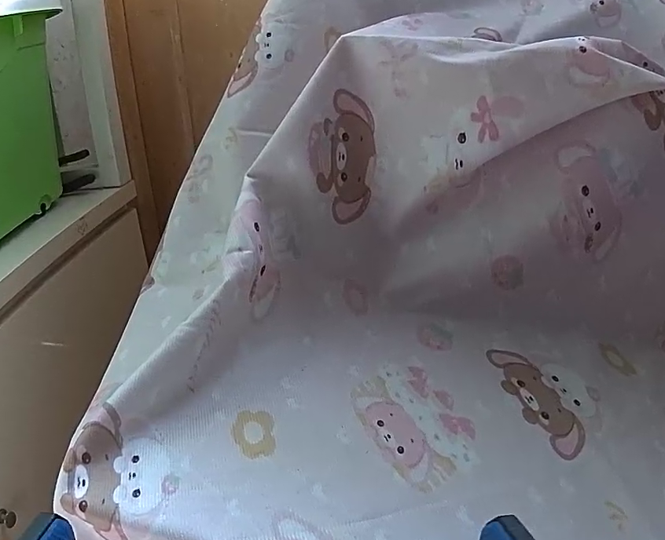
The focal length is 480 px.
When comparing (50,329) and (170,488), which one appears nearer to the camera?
(170,488)

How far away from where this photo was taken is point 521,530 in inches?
3.51

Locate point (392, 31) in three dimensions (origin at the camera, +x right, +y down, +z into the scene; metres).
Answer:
(0.054, -0.202, 0.367)

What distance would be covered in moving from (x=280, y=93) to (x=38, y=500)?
485 mm

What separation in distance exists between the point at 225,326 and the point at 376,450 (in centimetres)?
11.5

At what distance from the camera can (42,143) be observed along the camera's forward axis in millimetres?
492

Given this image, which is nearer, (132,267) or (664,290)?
(664,290)

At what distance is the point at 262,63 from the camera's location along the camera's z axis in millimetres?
397

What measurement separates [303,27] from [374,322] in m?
0.275

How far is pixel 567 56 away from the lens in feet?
0.882

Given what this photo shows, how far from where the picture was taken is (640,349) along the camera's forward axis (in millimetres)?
325

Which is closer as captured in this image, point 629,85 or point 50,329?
point 629,85

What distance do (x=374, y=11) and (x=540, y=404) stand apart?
0.394 metres

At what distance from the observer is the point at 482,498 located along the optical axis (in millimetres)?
212

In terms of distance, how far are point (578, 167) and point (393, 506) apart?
246 millimetres

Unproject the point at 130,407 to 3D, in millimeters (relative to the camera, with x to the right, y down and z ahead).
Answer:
(-111, 73, 240)

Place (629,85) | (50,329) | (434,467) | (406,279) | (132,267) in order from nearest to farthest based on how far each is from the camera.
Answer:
(434,467), (629,85), (406,279), (50,329), (132,267)

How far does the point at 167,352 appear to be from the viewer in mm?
256

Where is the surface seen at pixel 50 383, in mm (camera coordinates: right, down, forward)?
(-306, 112, 450)

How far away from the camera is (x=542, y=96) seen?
277mm

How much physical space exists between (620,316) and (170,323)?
0.345 m

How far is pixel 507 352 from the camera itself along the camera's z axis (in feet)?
1.040

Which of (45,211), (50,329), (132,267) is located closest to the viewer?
(50,329)
